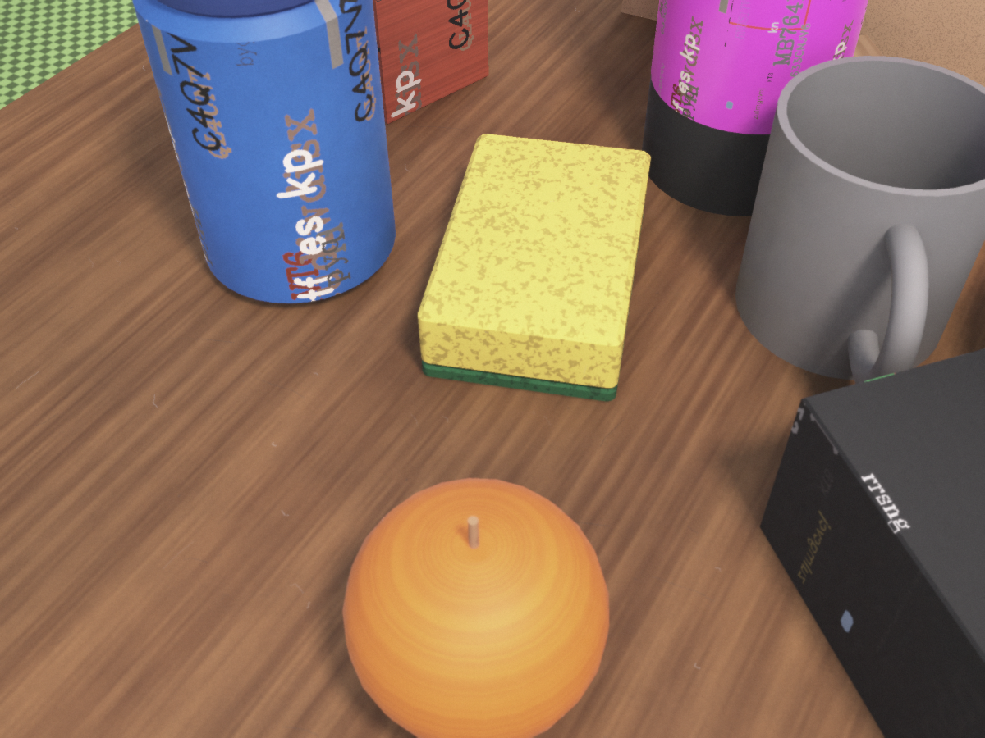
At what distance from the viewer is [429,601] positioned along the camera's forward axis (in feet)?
0.797

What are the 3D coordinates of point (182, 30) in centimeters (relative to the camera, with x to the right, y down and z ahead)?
(-9.1, -10.0, 30.9)

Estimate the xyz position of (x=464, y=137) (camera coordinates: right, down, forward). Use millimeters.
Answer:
(-13, -103, 465)

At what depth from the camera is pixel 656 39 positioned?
0.409m

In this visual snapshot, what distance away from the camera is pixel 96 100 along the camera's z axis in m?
0.486

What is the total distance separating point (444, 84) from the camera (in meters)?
0.480

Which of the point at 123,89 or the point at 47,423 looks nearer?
the point at 47,423

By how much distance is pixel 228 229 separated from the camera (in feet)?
1.198

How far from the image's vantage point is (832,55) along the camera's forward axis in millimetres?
379

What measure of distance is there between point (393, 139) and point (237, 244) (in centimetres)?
12.0

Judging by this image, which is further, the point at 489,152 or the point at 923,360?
the point at 489,152

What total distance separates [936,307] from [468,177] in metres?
0.172

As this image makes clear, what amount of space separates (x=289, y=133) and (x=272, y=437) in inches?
3.95

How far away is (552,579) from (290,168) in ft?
0.555

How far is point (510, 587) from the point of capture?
0.800 ft

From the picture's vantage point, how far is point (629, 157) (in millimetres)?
403

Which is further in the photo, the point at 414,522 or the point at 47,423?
the point at 47,423

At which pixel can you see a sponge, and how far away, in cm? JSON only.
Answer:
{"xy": [537, 268], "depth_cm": 36.2}
